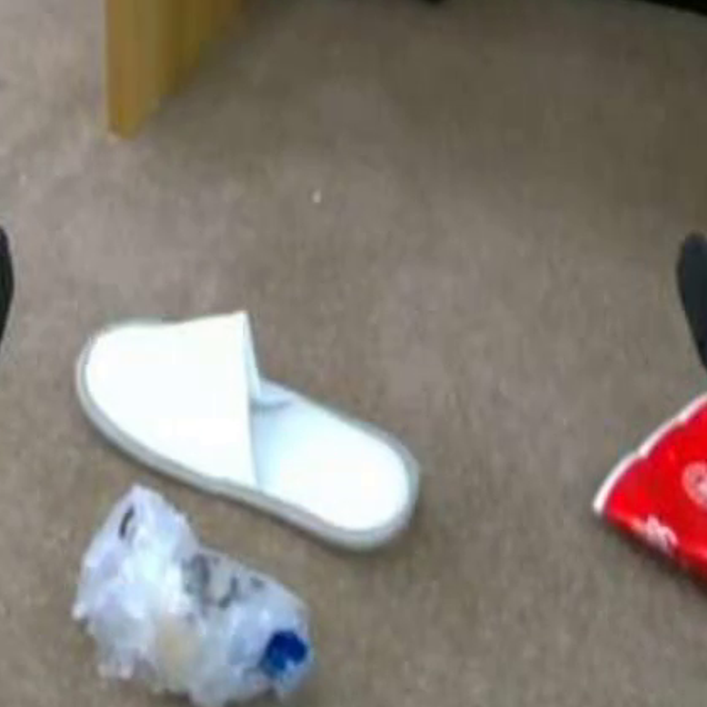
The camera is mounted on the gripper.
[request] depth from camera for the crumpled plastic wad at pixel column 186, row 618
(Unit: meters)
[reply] 0.458m.
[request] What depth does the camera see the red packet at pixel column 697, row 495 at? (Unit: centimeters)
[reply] 57.8cm.
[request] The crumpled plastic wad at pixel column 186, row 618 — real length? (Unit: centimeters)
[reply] 13.9cm.
